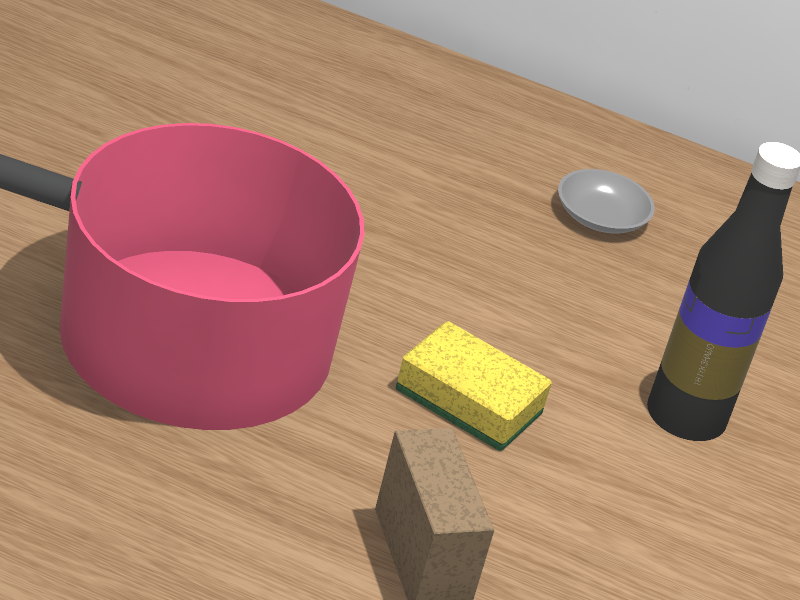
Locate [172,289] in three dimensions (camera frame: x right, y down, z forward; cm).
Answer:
(-14.6, -0.7, 138.4)

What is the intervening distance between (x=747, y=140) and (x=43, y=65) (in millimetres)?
595

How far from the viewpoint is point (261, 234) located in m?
1.584

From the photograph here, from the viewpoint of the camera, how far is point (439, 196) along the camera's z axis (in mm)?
1724

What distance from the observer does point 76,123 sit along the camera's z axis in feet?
5.602

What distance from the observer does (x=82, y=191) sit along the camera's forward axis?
1.482 metres

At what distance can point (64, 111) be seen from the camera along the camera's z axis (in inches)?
67.61

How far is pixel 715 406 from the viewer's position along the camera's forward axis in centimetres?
152.7

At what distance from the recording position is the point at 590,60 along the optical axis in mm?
1855

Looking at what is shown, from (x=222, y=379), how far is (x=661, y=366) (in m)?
0.325

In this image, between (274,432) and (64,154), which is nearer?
(274,432)

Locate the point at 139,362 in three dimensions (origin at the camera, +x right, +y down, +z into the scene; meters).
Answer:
(-0.172, 0.041, 1.428)

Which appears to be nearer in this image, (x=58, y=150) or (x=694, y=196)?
(x=58, y=150)

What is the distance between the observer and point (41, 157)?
1664mm

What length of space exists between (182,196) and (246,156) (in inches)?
2.29

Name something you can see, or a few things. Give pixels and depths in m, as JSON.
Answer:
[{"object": "bowl", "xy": [605, 200], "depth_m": 1.757}, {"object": "sponge", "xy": [473, 385], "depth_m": 1.498}]

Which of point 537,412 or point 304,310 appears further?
point 537,412

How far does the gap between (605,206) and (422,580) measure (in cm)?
50.2
